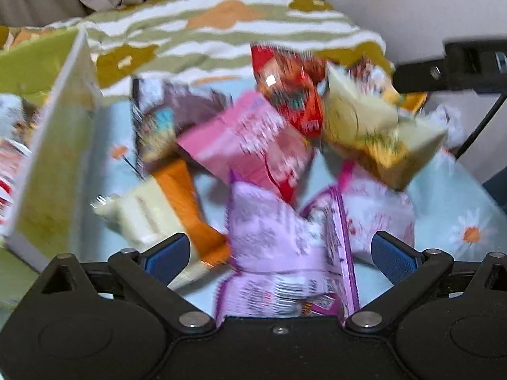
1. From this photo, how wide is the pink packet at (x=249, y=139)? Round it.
Something like 11 centimetres.
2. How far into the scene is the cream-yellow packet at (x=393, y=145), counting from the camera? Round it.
About 23 centimetres from the camera.
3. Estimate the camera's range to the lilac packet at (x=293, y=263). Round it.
The depth is 17 centimetres.
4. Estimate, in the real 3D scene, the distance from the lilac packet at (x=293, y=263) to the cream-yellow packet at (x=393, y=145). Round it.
About 13 centimetres, straight-line.
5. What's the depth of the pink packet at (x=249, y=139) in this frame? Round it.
Maybe 24 centimetres.
